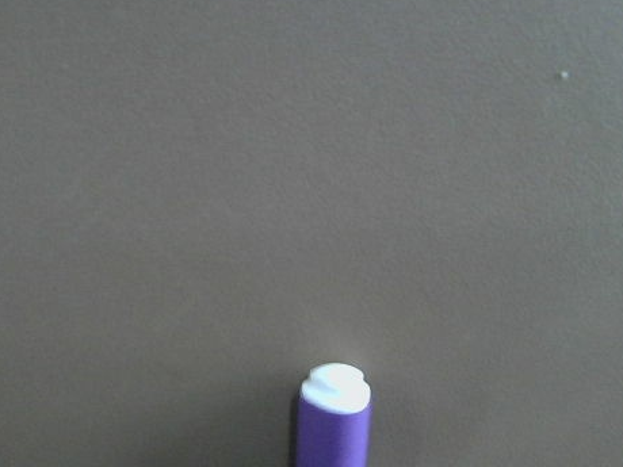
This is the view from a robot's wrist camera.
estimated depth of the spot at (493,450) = 155 millimeters
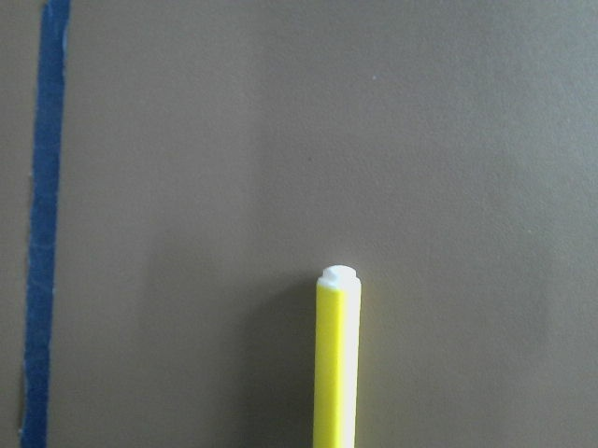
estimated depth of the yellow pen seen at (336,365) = 154 millimeters
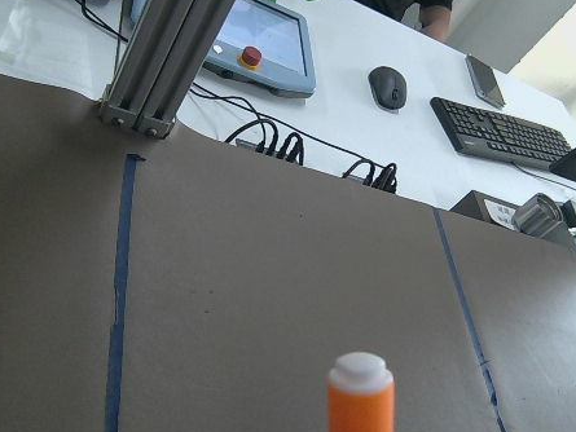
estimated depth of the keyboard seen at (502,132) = 1256 millimeters
